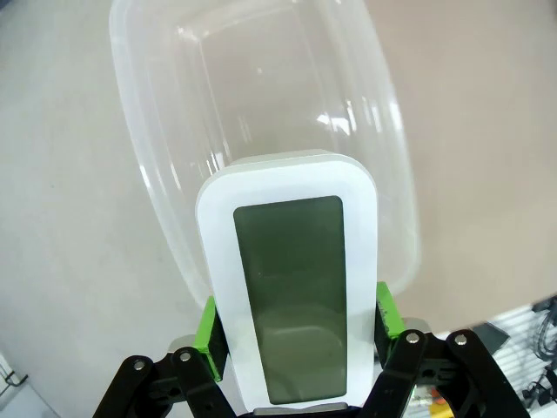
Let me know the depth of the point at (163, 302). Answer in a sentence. That's 425 mm.
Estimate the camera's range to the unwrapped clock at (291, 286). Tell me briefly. Maybe 116 mm.
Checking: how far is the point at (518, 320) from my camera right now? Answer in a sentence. I'd say 514 mm.
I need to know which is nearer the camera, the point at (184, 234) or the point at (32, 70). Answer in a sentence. That would be the point at (184, 234).
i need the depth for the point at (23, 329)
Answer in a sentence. That's 532 mm.
